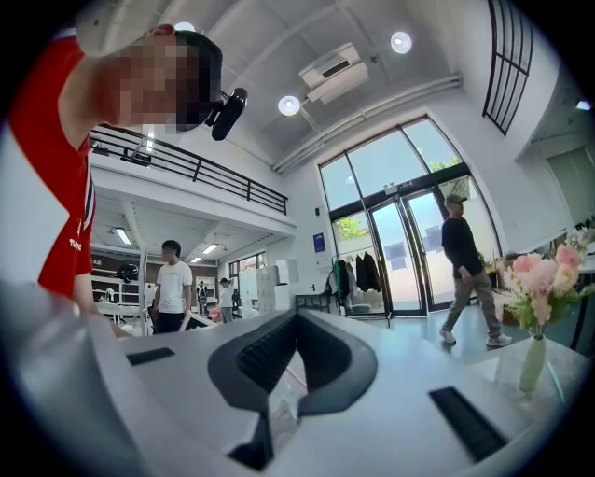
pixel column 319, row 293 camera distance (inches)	116.7
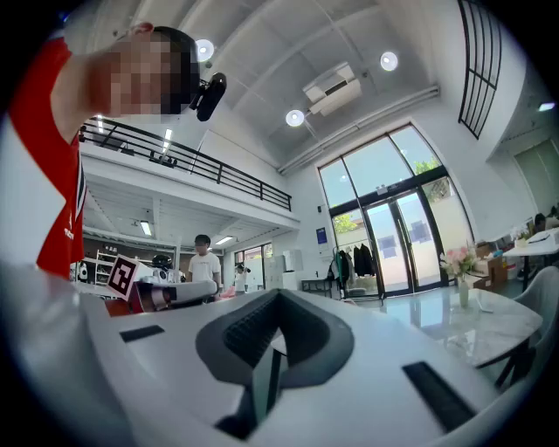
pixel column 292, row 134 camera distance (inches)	172.0
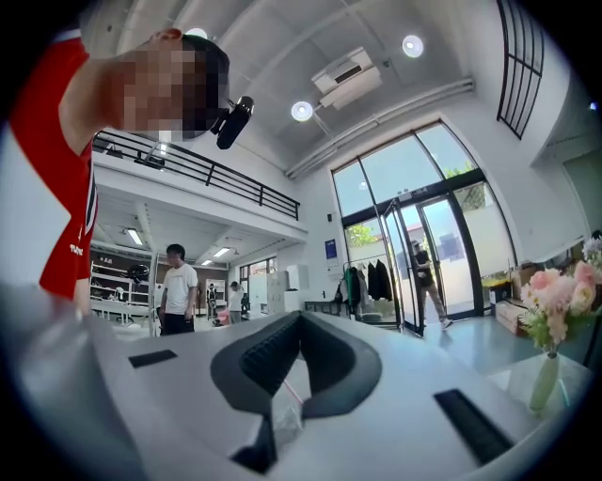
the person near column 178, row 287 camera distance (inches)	64.1
